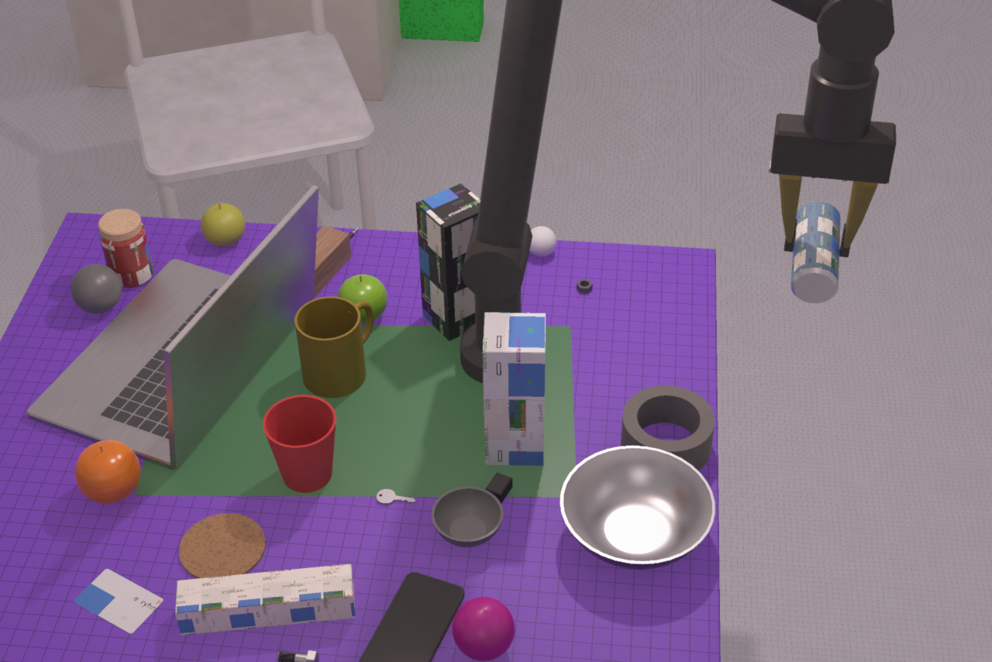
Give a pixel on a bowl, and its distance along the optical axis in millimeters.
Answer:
[467,516], 1689 millimeters

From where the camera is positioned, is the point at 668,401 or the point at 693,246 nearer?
the point at 668,401

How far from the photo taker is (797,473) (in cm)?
273.4

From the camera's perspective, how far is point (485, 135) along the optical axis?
11.692 feet

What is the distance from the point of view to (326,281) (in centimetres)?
200.2

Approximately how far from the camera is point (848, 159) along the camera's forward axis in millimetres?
1574

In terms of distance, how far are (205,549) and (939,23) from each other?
2.945 metres

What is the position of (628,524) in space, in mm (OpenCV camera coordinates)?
(154, 224, 1678)

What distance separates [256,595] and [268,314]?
40.7cm

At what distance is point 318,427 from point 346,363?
0.109m

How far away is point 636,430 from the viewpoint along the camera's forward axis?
5.666ft

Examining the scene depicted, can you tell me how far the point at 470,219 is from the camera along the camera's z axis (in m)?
1.807

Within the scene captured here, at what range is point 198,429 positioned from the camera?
176.3 centimetres

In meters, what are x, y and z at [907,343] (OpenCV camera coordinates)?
(0.849, 0.026, 2.993)

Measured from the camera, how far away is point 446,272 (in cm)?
183.5

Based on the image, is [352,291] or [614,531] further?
[352,291]

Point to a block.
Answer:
(500, 486)

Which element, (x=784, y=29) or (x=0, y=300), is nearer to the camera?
(x=0, y=300)

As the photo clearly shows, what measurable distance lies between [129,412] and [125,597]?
0.280m
